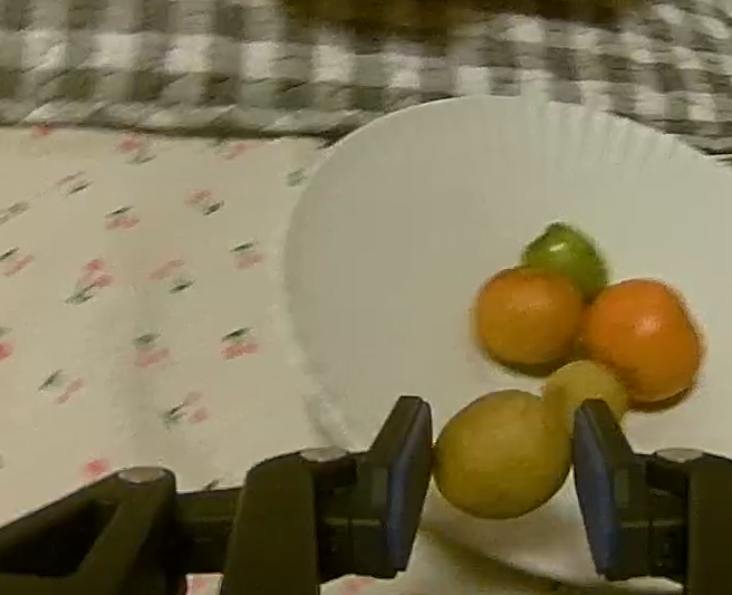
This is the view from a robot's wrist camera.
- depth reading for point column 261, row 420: 256 millimeters
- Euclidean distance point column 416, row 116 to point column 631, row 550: 235 millimeters
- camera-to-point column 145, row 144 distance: 332 millimeters
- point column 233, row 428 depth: 252 millimeters
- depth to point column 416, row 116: 313 millimeters
